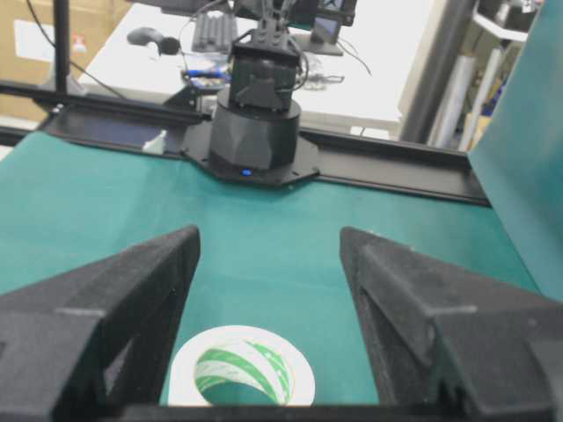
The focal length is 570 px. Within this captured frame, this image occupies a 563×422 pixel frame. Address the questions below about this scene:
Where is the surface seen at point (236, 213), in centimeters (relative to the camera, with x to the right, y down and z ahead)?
(-5.3, -0.8, 72.9)

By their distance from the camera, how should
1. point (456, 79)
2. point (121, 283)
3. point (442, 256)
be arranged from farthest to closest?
1. point (456, 79)
2. point (442, 256)
3. point (121, 283)

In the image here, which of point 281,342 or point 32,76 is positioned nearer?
point 281,342

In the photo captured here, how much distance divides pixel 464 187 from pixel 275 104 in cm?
31.7

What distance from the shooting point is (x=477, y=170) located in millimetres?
898

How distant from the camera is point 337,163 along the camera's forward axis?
89.0cm

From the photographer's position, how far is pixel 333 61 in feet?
4.886

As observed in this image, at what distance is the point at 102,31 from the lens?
235.4 cm

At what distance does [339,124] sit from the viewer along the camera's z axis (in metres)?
1.209

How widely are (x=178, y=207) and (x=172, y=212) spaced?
1.5 centimetres

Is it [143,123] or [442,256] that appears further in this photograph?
[143,123]

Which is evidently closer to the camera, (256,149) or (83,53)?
(256,149)

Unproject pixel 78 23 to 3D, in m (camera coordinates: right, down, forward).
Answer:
(-0.814, -0.802, 2.336)

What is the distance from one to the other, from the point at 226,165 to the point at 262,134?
6.9cm

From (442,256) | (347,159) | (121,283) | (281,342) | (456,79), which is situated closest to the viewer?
(121,283)

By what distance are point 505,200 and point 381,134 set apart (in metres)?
0.483

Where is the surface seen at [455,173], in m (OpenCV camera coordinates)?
(0.282, -0.073, 0.910)

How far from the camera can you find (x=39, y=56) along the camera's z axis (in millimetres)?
2462

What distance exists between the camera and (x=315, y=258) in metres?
0.664

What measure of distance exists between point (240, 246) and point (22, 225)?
0.816 feet

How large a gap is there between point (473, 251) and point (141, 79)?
30.98 inches

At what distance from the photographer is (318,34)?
62.72 inches

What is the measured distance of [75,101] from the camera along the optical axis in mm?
980
